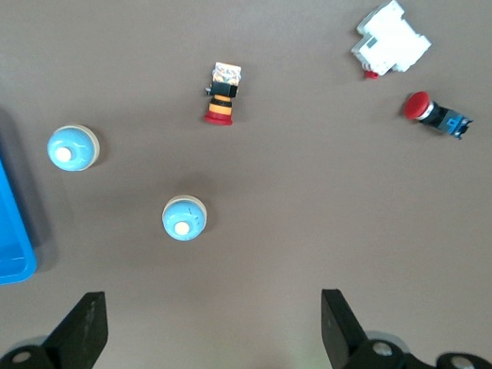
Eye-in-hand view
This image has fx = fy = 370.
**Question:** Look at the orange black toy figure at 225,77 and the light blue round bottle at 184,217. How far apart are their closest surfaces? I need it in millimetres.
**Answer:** about 111 mm

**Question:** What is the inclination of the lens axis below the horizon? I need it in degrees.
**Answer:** about 69°

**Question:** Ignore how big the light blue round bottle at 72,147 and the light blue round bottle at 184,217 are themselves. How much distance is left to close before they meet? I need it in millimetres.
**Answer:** about 112 mm

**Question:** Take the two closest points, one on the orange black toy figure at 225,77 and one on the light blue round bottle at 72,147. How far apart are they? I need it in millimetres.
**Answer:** about 148 mm

